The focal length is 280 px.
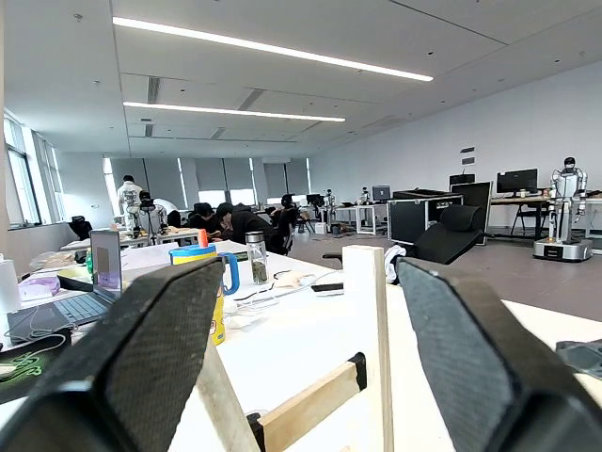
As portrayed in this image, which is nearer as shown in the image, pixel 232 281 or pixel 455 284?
pixel 455 284

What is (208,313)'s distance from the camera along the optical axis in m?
0.086

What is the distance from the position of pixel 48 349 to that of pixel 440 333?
850mm

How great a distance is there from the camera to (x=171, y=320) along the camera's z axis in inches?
2.68

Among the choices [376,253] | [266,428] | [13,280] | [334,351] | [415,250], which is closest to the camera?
[266,428]

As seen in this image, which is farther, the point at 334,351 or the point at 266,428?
the point at 334,351

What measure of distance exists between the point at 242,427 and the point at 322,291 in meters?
0.668

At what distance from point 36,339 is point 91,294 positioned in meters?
0.369

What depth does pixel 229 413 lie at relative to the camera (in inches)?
5.83

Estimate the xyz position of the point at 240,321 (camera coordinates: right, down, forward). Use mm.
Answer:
(-161, 180, 684)

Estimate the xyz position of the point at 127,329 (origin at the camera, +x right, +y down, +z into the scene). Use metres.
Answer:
(-0.036, 0.016, 0.057)

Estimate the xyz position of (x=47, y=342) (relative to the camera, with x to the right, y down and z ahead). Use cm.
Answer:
(-60.8, 22.3, 66.3)

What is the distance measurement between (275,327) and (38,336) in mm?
588

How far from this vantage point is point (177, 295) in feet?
0.232

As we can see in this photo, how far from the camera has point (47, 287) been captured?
1.067 m

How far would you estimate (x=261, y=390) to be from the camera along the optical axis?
0.428 m

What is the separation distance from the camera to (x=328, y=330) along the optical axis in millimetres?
597

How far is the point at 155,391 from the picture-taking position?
61mm

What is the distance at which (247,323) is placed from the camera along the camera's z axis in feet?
2.210

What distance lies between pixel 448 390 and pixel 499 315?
2.2 centimetres

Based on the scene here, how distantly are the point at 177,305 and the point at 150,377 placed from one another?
0.017m

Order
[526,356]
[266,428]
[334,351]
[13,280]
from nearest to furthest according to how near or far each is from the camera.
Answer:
[526,356]
[266,428]
[334,351]
[13,280]

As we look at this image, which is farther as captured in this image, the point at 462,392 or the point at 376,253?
the point at 376,253
